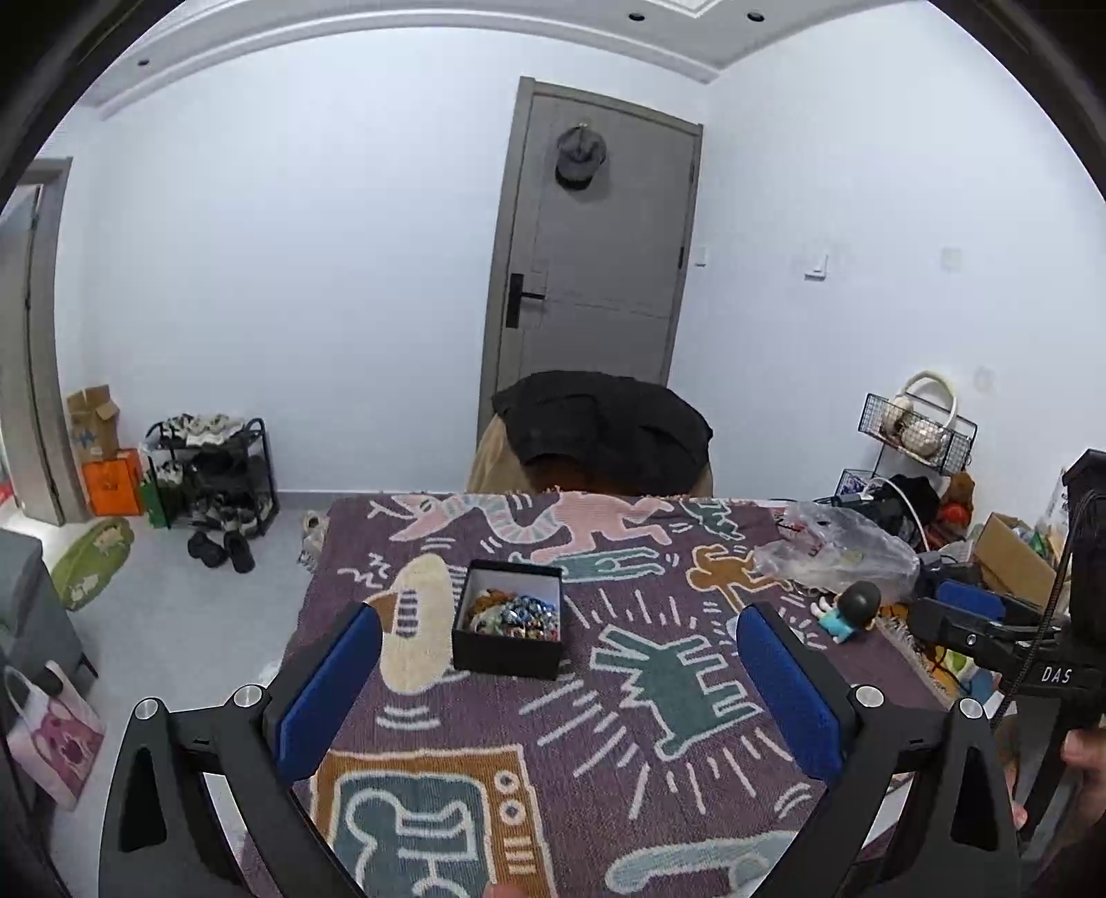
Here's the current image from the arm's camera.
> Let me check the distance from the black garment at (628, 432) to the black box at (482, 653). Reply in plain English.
The vector from the black garment at (628, 432) to the black box at (482, 653) has a length of 631 mm.
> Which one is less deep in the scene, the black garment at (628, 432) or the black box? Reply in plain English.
Comparing the black garment at (628, 432) and the black box, the smaller distance from the camera belongs to the black box.
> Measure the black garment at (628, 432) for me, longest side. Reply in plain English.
Tip to tip, the black garment at (628, 432) measures about 485 mm.
